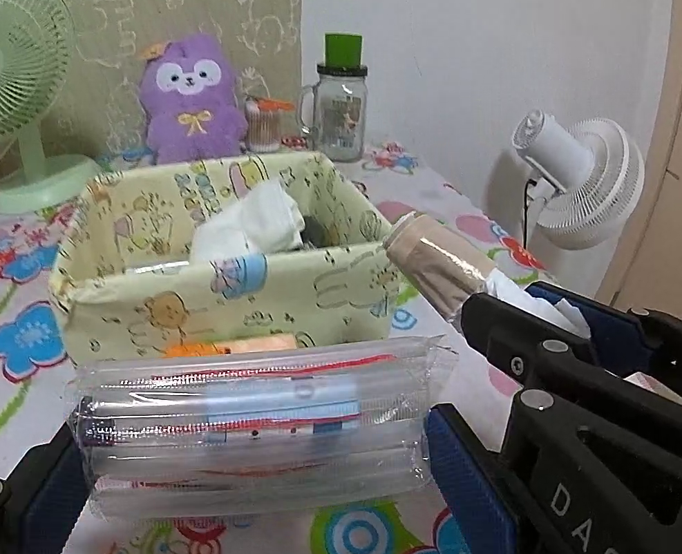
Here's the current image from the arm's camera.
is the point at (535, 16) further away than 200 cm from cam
no
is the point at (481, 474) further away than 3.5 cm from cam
yes
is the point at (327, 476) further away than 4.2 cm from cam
yes
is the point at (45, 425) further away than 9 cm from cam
yes
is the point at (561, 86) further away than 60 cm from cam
yes
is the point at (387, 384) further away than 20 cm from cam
no
